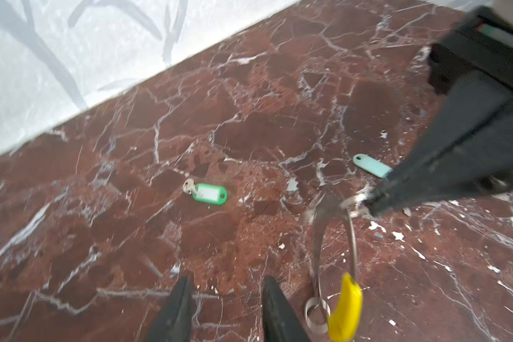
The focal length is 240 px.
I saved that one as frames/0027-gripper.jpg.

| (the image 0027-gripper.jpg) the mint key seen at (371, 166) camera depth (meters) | 0.316 |
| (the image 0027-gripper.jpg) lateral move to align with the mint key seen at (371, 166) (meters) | right 0.196 |
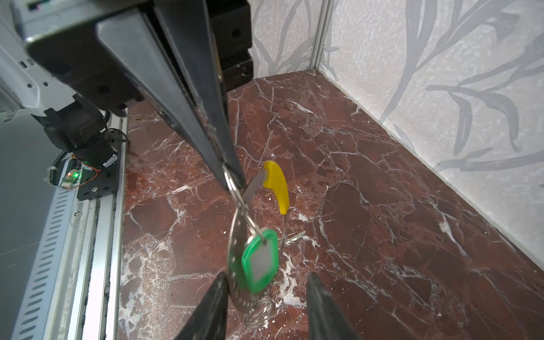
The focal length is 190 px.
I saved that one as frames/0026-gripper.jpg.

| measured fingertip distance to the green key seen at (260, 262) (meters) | 0.008 |
